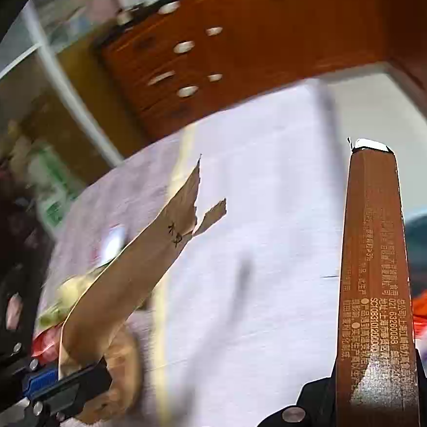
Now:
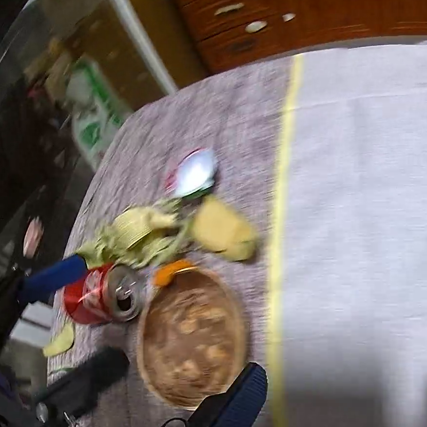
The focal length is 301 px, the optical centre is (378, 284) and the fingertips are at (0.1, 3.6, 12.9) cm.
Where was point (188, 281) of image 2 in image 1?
[104, 330]
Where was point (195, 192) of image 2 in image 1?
[110, 261]
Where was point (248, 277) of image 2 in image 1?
[144, 321]
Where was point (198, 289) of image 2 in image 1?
[112, 335]
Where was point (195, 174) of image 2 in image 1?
[111, 246]
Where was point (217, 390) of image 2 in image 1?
[125, 409]
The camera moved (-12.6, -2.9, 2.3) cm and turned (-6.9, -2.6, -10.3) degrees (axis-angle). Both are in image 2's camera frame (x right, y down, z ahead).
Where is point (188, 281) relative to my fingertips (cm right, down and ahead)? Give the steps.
In image 1: (104, 330)
Lens distortion: too large to triangulate
Depth by eye ≈ 20.2 cm
Right of the camera ≈ -15.0 cm
Down from the camera ≈ -0.2 cm
From the fingertips = (right, down, depth) - fingertips = (-15.0, -0.2, 20.2) - (0.1, 3.6, 12.9) = (-15.1, -3.8, 7.3) cm
Would closing now pinch that exact spot? no
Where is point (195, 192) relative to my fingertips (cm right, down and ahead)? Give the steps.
In image 1: (110, 261)
Lens distortion: too large to triangulate
Depth by eye ≈ 23.8 cm
Right of the camera ≈ -17.4 cm
Down from the camera ≈ -8.8 cm
From the fingertips = (right, down, depth) - fingertips = (-17.4, -8.8, 23.8) - (0.1, 3.6, 12.9) = (-17.5, -12.4, 10.9) cm
Would closing now pinch that exact spot? no
